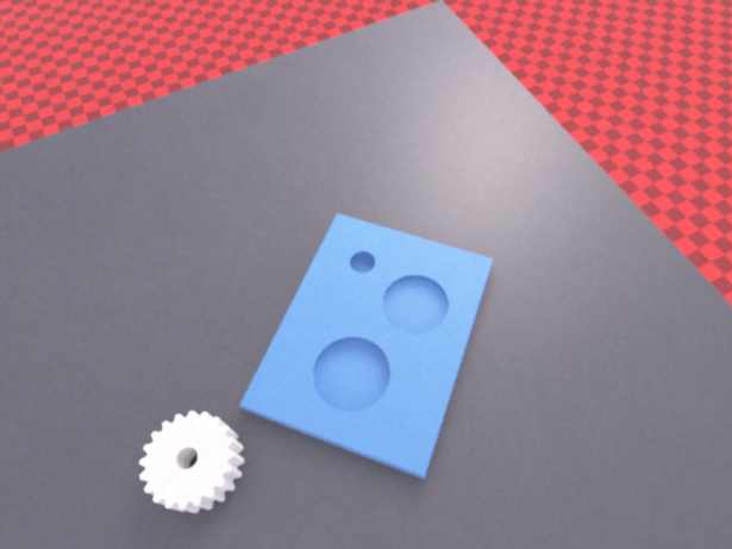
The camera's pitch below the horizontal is 60 deg.
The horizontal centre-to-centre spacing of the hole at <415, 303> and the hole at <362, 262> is 5.1 centimeters.
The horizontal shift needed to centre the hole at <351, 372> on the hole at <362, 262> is 8.5 centimeters.
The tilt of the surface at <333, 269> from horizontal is 0 deg.
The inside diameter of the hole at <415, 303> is 4.6 centimeters.
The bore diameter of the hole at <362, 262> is 1.9 centimeters.
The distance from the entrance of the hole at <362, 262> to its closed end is 0.8 centimeters.
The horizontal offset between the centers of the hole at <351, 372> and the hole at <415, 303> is 6.6 centimeters.
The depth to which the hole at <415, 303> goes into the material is 0.6 centimeters.
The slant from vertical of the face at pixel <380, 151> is 90 deg.
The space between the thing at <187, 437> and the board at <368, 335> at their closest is 1.4 centimeters.
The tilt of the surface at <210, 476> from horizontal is 0 deg.
